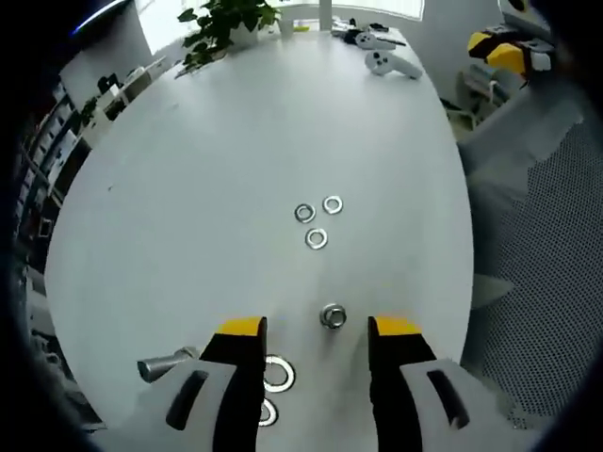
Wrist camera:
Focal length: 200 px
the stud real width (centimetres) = 2.1
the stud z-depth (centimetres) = 14.8
